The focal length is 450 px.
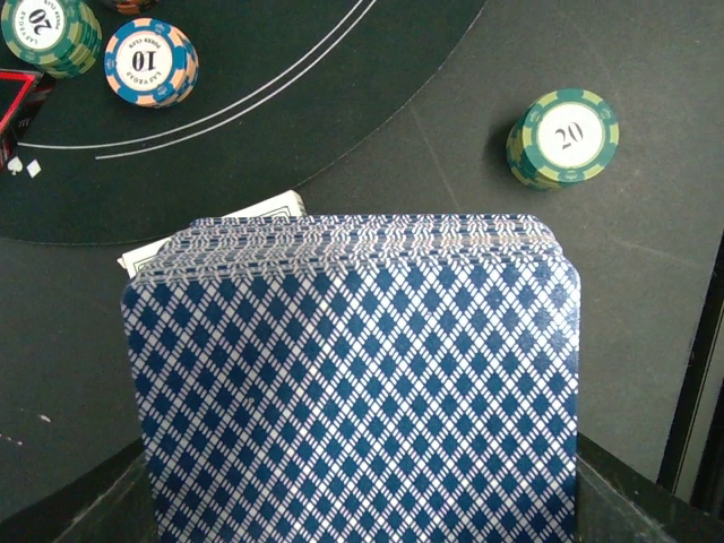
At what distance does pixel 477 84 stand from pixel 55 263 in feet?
0.771

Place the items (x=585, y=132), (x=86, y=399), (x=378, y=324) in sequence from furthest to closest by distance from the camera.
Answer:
(x=86, y=399)
(x=585, y=132)
(x=378, y=324)

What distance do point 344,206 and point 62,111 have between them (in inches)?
6.14

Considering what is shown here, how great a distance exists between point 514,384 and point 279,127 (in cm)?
19.0

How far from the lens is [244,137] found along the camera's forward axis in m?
0.220

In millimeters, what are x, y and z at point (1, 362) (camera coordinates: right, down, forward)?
(-196, 48, 238)

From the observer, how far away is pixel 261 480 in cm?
6.3

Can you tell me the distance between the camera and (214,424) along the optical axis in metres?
0.061

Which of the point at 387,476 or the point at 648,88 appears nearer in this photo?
the point at 387,476

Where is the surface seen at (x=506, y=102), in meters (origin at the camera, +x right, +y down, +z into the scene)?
(0.068, -0.082, 0.210)

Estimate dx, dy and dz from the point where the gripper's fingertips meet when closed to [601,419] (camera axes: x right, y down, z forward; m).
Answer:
(0.114, 0.036, 0.115)

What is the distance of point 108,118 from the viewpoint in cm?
22.6

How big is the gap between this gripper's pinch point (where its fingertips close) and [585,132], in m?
0.159

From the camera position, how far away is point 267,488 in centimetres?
6.3

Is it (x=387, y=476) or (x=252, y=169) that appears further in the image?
(x=252, y=169)

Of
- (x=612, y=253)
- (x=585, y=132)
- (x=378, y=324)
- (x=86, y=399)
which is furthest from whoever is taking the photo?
(x=86, y=399)

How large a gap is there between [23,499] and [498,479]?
11.27 inches

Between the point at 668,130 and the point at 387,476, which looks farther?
the point at 668,130

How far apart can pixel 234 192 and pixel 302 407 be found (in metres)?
0.180

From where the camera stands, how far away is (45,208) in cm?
23.1

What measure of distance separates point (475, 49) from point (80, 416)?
27.6 cm

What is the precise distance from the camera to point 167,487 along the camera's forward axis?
2.48 inches

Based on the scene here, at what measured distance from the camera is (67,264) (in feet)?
0.764

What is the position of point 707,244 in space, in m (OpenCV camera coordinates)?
(0.161, -0.014, 0.204)

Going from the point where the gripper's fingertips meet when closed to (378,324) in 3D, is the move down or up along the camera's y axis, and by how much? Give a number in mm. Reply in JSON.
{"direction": "up", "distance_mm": 26}

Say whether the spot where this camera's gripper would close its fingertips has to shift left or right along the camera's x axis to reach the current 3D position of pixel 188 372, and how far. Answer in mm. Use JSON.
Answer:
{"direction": "left", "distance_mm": 24}

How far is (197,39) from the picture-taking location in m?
0.221
